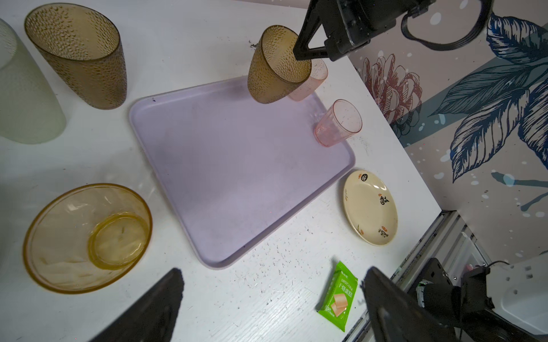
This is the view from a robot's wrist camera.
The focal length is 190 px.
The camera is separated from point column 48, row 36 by 0.216 m.
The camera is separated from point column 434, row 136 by 0.556 m.
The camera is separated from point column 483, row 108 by 0.457 m.
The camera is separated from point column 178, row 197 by 0.280 m.
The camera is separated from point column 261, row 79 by 0.249 m.
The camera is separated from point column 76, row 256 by 0.201 m.
